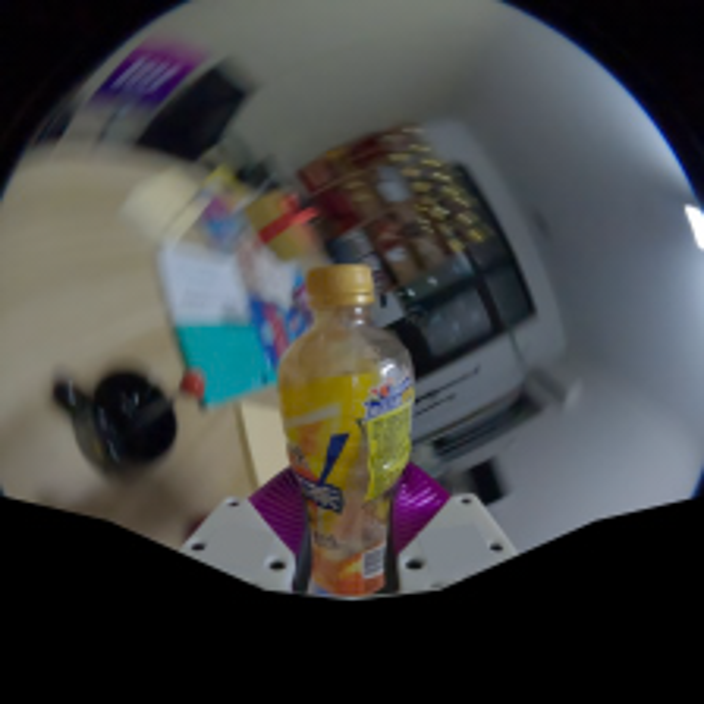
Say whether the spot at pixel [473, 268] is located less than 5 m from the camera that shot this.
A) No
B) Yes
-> B)
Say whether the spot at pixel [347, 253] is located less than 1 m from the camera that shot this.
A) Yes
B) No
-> B)
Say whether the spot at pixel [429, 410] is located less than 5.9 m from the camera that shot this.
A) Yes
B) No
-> A)
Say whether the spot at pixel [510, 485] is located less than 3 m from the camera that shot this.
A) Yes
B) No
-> A)
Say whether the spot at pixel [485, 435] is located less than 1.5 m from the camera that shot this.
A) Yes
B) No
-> B)
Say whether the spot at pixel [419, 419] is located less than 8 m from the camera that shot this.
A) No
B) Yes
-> B)
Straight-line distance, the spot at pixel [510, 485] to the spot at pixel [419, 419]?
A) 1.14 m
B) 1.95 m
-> B)
